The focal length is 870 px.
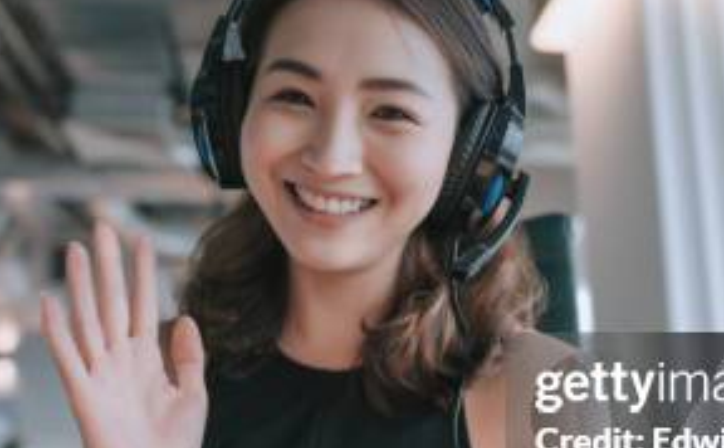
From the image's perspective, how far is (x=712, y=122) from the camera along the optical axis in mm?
1403

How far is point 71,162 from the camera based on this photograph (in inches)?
208

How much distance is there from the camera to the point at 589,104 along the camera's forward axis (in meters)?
1.70

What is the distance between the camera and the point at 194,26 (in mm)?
3940

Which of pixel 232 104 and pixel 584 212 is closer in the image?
pixel 232 104

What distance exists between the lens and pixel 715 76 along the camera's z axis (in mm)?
1415

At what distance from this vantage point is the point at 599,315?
1.61m

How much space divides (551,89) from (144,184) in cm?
249

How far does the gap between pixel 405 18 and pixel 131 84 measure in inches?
165

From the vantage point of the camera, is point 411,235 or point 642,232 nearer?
point 411,235

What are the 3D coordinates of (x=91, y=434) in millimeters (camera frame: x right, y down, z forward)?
(-169, 132, 546)

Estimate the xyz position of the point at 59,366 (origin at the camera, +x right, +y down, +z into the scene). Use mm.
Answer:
(-185, 87, 532)

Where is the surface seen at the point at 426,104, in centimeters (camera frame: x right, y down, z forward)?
(5, -9, 70)

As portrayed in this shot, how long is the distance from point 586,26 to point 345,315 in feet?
3.67

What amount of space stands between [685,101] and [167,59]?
330 centimetres

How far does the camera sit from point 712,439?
0.54 m

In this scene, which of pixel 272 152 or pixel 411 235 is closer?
pixel 272 152

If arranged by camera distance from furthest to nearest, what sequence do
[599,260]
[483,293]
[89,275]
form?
[599,260], [483,293], [89,275]

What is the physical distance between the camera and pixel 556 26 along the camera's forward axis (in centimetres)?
181

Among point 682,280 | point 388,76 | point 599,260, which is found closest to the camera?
point 388,76

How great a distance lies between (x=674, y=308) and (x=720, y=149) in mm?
265

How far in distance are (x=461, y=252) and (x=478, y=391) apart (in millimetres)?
128

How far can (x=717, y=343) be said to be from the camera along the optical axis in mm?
562
